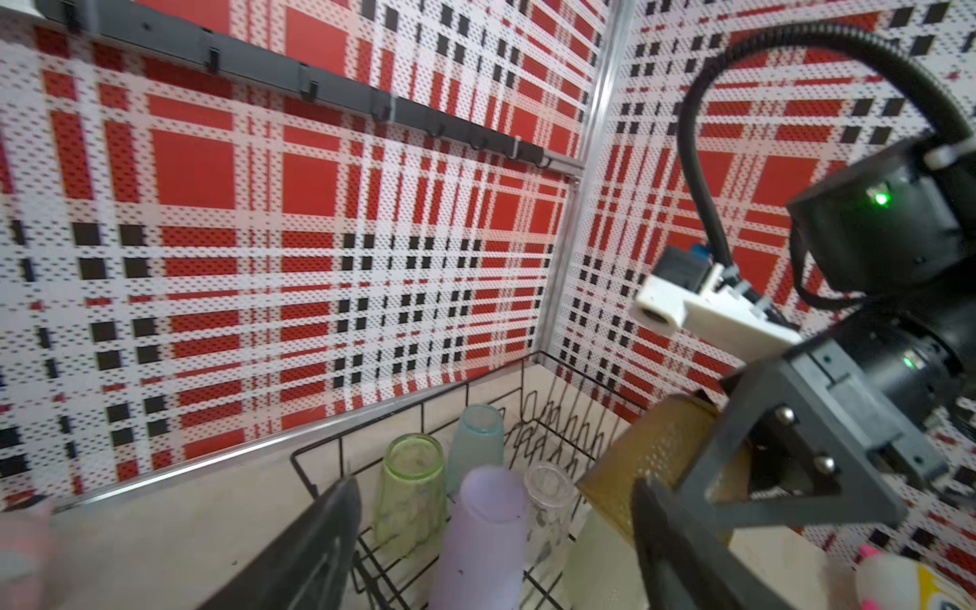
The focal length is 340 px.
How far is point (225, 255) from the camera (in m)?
0.420
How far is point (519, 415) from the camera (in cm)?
65.7
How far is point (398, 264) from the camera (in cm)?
58.8
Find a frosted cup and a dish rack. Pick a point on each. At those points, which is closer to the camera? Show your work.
Frosted cup: at (479, 564), depth ~ 27.0 cm
Dish rack: at (564, 428), depth ~ 63.3 cm
Depths: 27.0 < 63.3
Answer: frosted cup
